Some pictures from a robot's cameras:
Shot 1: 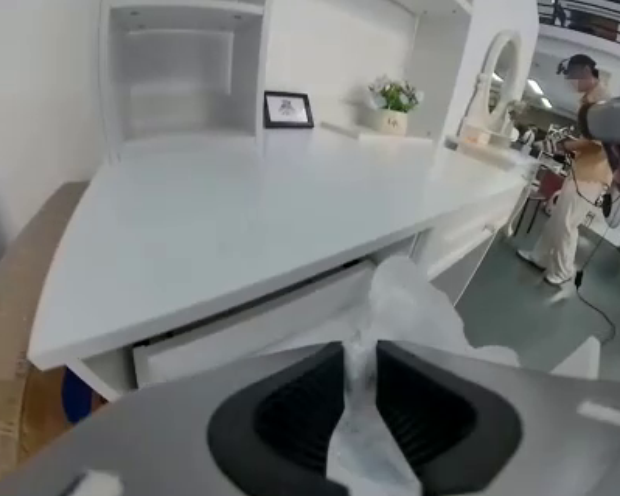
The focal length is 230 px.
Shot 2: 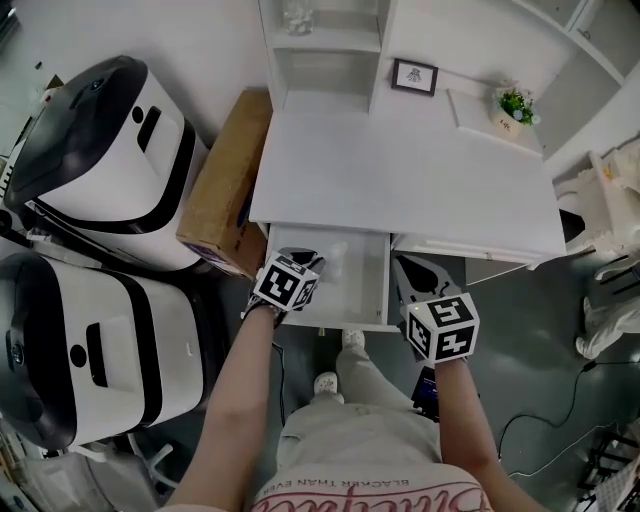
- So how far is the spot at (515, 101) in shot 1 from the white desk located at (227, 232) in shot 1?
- 2.184 m.
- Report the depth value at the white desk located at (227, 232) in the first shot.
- 0.208 m.
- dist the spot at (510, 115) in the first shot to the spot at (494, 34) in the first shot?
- 0.693 m.
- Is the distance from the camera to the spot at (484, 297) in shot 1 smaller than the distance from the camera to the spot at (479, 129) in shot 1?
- No.
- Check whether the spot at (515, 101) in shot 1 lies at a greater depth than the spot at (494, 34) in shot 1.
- Yes.
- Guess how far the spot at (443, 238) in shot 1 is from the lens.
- 0.323 m.
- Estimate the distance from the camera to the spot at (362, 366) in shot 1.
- 0.106 m.
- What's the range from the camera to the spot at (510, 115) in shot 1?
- 1.255 m.
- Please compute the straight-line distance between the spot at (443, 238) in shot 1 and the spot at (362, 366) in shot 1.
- 0.292 m.
